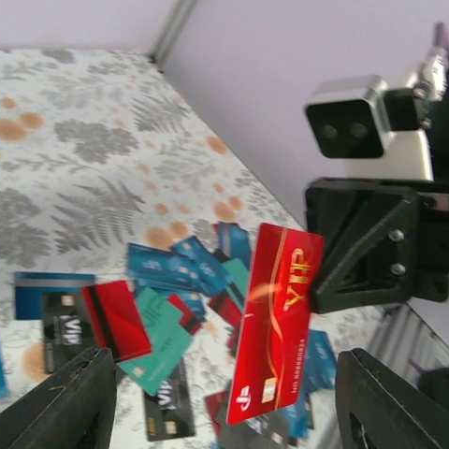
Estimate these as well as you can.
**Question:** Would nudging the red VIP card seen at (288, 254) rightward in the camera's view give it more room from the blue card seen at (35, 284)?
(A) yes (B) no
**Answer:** (A) yes

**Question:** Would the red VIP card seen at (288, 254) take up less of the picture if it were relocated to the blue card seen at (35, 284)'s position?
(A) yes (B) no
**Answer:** (A) yes

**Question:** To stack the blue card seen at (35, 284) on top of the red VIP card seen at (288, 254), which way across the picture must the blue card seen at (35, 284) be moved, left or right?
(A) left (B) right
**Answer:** (B) right

